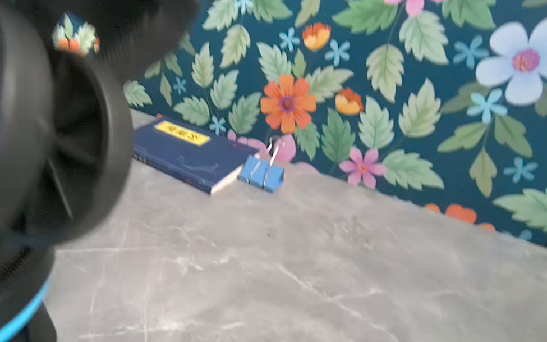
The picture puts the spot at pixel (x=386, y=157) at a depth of 61.4 centimeters.
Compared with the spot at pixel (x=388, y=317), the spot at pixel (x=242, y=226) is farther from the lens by 6.7 centimeters.
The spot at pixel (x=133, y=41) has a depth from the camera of 10.6 centimeters.
